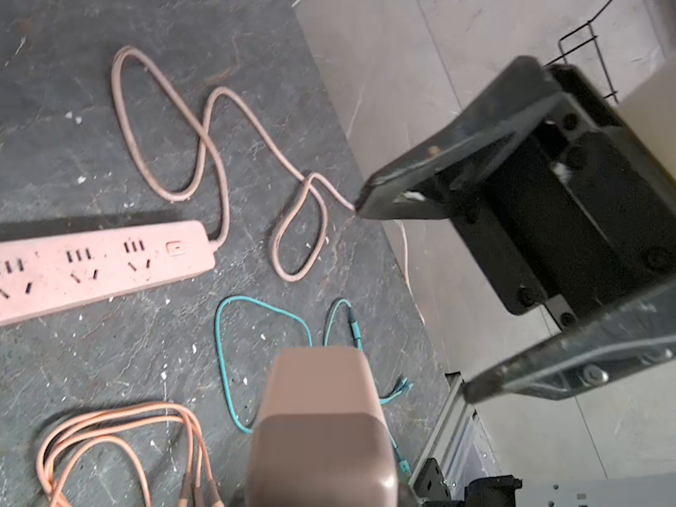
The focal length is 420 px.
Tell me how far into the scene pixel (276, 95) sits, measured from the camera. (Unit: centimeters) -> 60.8 centimeters.
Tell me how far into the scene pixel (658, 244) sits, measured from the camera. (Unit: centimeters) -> 12.8 centimeters.
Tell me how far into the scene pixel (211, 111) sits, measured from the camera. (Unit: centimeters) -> 48.6 centimeters.
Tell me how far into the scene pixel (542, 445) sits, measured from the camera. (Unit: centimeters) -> 78.5 centimeters.
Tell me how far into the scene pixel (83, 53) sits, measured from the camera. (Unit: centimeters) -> 37.4 centimeters.
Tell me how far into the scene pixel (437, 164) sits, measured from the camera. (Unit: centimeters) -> 15.3 centimeters.
